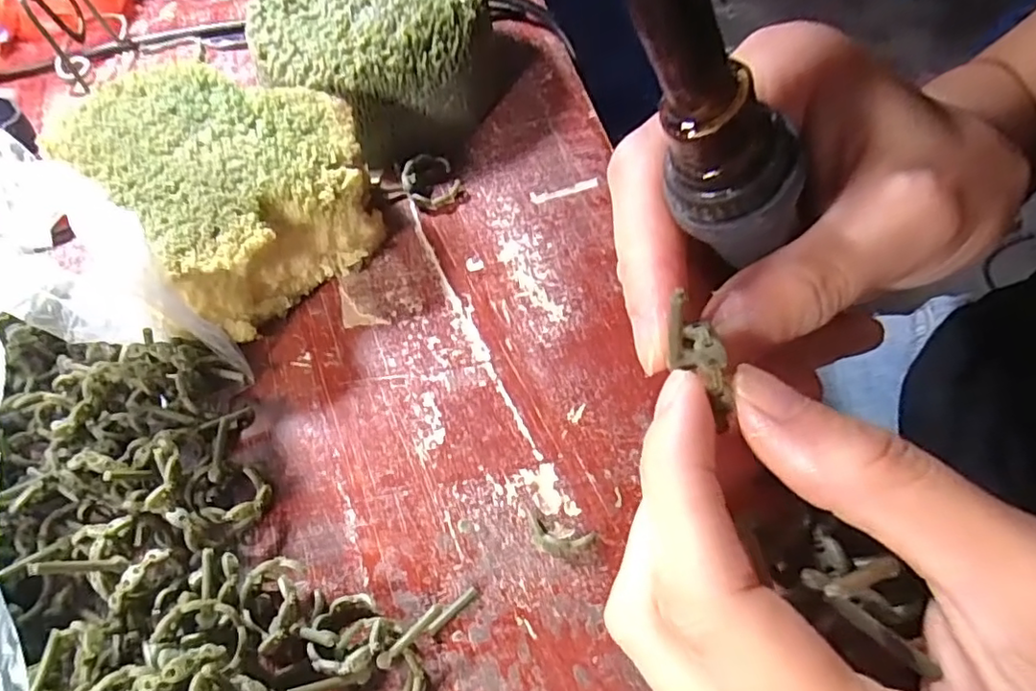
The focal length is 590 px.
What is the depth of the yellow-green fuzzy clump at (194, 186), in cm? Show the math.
Edge pixels: (130, 71), (328, 281)
Real size ≈ 11.1 cm
Apparent size = √((328 − 130)² + (281 − 71)²) = 289 px
Depth = focal length × real size ÷ apparent size = 590 × 11.1 ÷ 289 = 22.7 cm
